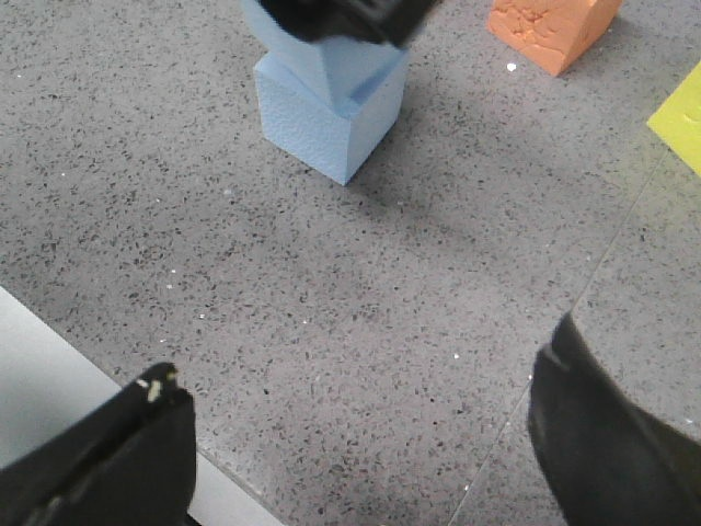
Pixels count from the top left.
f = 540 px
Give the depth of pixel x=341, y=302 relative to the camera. 28.3 cm or so.
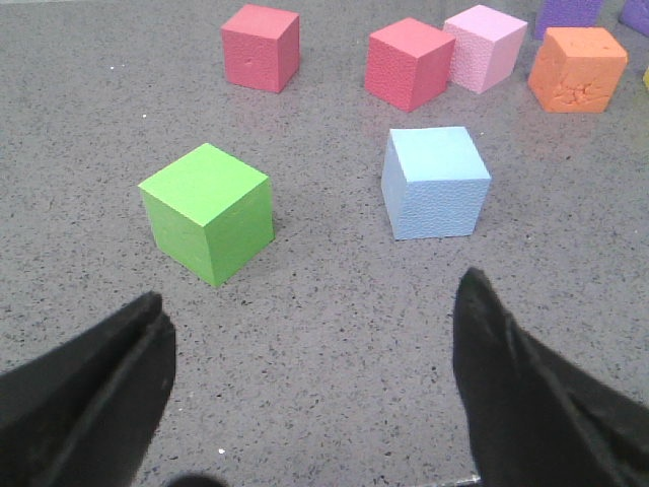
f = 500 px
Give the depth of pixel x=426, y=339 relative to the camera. 31.7 cm or so.
